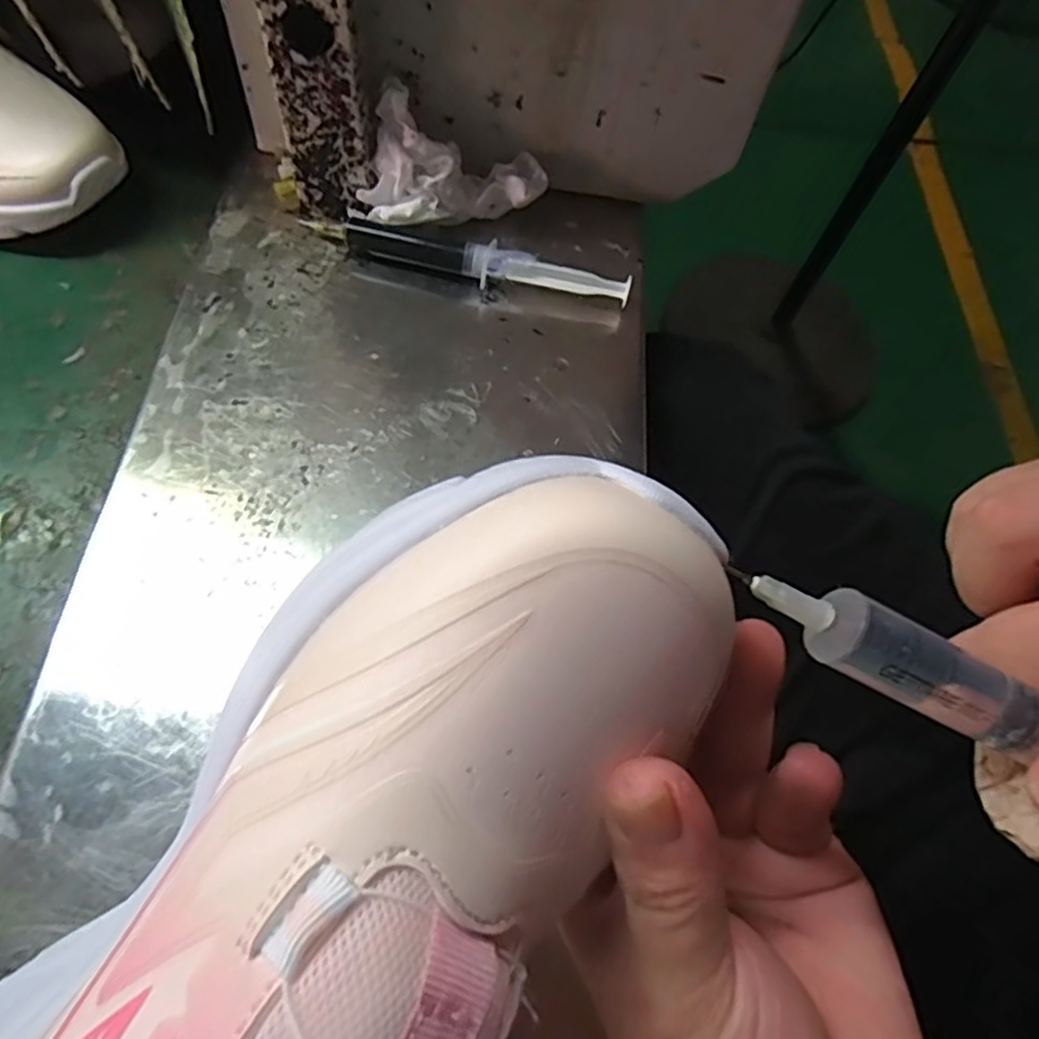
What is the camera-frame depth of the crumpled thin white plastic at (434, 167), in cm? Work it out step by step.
Opposite edges: (357, 190), (546, 189)
Real span across the view ≈ 10.0 cm
Span in the image = √((546 − 357)² + (190 − 189)²) = 189 px
Focal length ≈ 690 px
Distance = focal length × real span / span in the image = 690 × 10.0 / 189 = 36.5 cm
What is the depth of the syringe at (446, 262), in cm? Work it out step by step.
Opposite edges: (302, 224), (631, 281)
Real span across the view ≈ 17.6 cm
Span in the image = √((631 − 302)² + (281 − 224)²) = 334 px
Distance = focal length × real span / span in the image = 690 × 17.6 / 334 = 36.4 cm
